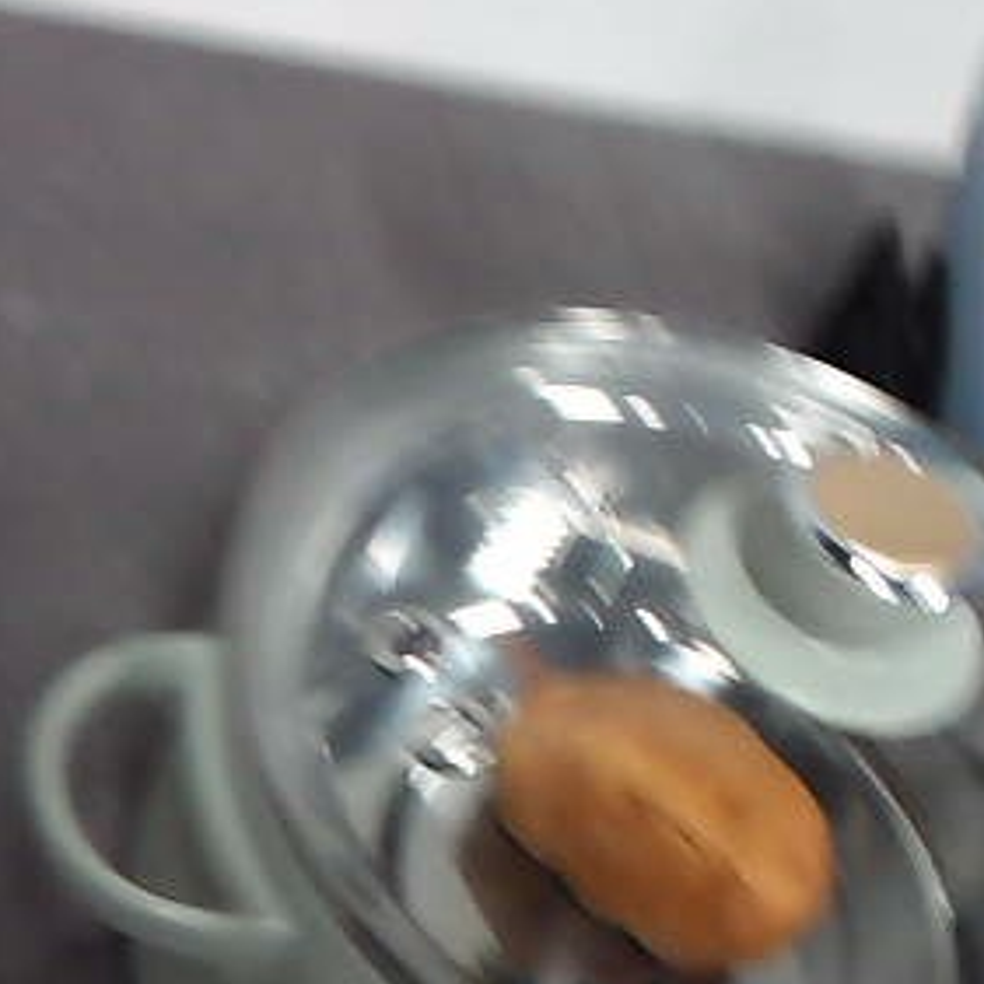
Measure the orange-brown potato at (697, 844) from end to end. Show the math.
Physical size ~ 9.0 cm
Endpoints: (534, 689), (795, 938)
Apparent size = sqrt((795 - 534)**2 + (938 - 689)**2) = 361 px
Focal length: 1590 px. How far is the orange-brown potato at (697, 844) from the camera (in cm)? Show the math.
Distance from the camera = focal length * physical size / apparent size = 1590 * 9.0 / 361 = 39.6 cm
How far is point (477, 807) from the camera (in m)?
0.43
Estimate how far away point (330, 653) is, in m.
0.34
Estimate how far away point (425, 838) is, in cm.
42.5
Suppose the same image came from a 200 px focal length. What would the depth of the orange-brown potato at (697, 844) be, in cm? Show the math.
Distance from the camera = focal length * physical size / apparent size = 200 * 9.0 / 361 = 5.0 cm
